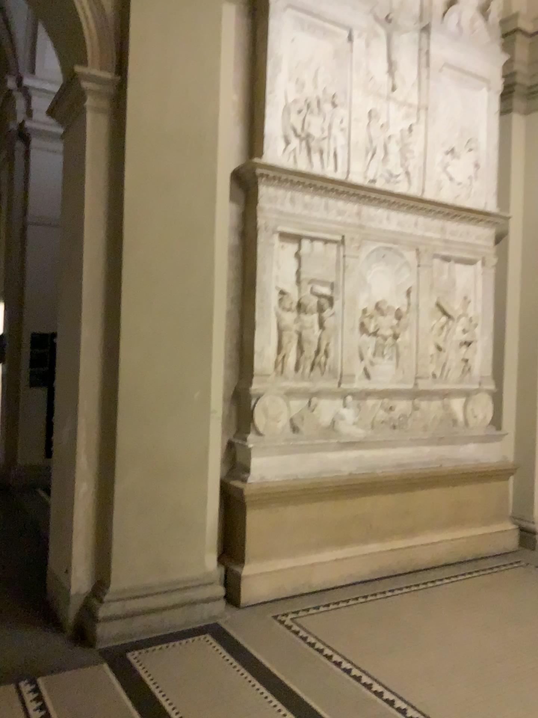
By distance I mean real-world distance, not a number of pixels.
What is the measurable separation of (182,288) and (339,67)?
2.23m

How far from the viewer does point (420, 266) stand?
4945 mm

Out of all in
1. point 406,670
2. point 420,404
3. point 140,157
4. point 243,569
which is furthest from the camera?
point 420,404

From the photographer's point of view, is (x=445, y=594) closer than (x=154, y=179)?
No

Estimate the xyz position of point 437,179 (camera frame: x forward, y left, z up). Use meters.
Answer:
(4.98, -1.41, 1.43)

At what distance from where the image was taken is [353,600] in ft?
13.0

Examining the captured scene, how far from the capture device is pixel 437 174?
4984 millimetres

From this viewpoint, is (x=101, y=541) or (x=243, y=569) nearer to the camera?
(x=101, y=541)

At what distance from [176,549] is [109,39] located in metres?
3.02

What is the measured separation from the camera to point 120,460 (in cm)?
344

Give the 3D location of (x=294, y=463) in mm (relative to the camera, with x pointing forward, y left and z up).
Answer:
(4141, -182, -771)

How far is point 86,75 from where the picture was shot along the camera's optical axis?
351 cm

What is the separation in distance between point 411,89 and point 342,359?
2.29 metres

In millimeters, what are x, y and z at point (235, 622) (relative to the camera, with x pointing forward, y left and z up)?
(3531, 191, -1599)

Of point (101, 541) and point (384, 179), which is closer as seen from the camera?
point (101, 541)

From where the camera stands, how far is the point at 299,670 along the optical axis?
9.96 feet

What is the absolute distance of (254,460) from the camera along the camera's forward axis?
4.00m

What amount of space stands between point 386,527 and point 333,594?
741mm

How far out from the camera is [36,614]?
363 cm

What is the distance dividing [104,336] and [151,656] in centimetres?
176

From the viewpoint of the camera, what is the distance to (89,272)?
141 inches

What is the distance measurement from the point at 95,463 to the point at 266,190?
2111 millimetres

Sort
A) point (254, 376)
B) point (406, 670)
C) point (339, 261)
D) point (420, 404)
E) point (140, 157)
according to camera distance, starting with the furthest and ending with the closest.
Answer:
point (420, 404) > point (339, 261) > point (254, 376) > point (140, 157) > point (406, 670)
